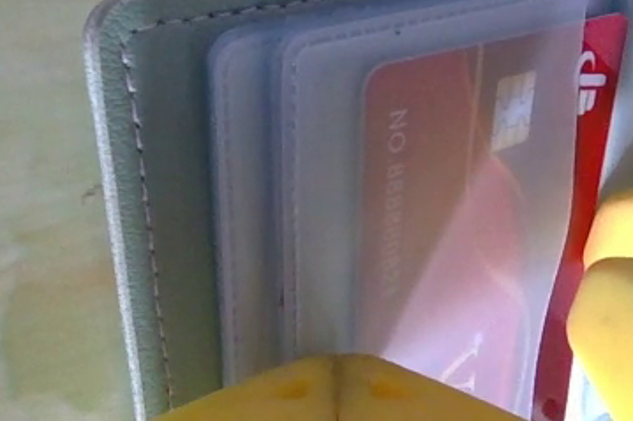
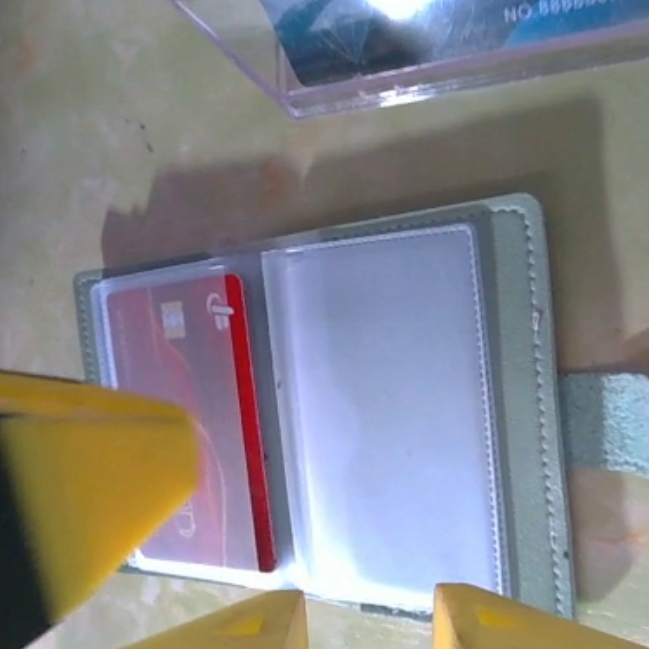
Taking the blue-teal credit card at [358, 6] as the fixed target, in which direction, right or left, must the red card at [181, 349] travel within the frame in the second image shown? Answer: Right
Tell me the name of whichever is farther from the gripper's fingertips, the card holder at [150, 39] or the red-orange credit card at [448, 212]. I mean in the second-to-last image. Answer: The card holder
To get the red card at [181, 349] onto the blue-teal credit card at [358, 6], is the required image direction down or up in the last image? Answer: Up
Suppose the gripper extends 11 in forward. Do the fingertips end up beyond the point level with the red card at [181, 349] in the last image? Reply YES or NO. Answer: YES
